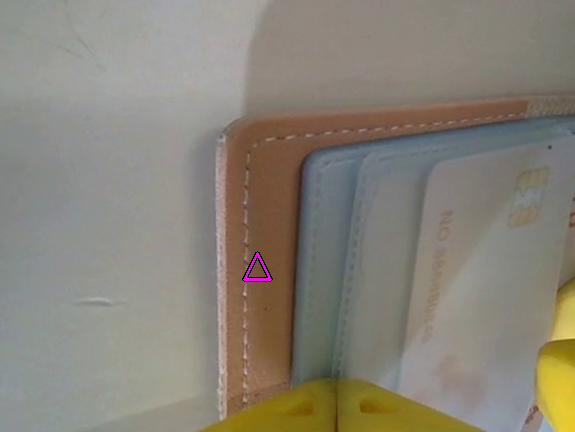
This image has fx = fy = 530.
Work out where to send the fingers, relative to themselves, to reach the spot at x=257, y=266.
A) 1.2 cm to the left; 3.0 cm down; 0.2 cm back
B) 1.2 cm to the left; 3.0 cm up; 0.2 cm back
B) 1.2 cm to the left; 3.0 cm up; 0.2 cm back
